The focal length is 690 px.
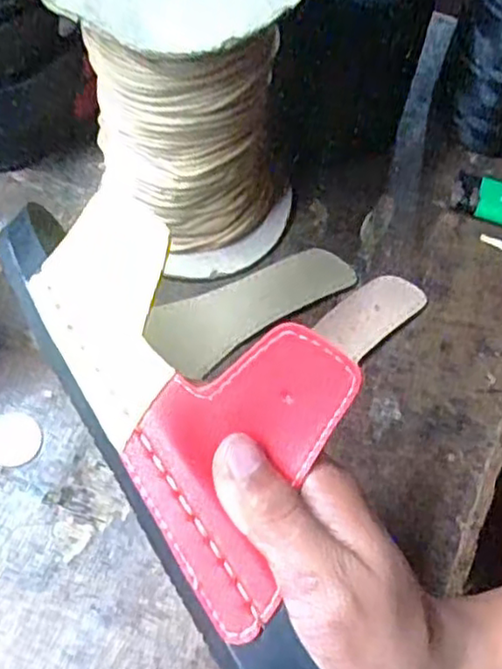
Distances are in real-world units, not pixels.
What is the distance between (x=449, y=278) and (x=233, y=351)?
0.121 meters

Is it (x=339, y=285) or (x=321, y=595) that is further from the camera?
(x=339, y=285)

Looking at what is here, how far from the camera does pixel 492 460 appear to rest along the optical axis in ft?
1.059

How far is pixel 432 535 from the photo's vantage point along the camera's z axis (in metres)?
0.307

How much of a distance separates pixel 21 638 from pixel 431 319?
246 mm

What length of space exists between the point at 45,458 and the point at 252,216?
0.528 feet

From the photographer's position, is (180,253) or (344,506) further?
(180,253)

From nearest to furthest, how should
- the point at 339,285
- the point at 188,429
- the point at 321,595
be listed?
1. the point at 321,595
2. the point at 188,429
3. the point at 339,285

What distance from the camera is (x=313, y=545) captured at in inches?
8.43

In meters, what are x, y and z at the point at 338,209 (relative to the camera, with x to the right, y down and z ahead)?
(0.048, -0.066, 0.391)

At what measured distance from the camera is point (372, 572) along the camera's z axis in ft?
0.706

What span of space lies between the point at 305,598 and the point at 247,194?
0.690 ft

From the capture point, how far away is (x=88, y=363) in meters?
0.237

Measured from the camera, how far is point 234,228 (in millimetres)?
363

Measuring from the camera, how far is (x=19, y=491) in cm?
31.1

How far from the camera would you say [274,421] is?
0.231 m

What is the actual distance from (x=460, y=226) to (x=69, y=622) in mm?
282

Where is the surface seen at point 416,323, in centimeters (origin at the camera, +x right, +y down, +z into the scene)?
(8.4, -0.4, 35.6)

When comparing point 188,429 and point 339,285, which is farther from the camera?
point 339,285

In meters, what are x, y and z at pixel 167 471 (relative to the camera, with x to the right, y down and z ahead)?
(-0.028, 0.047, 0.229)

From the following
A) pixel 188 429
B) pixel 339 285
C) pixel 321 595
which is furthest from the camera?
pixel 339 285

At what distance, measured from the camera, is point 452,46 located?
363mm
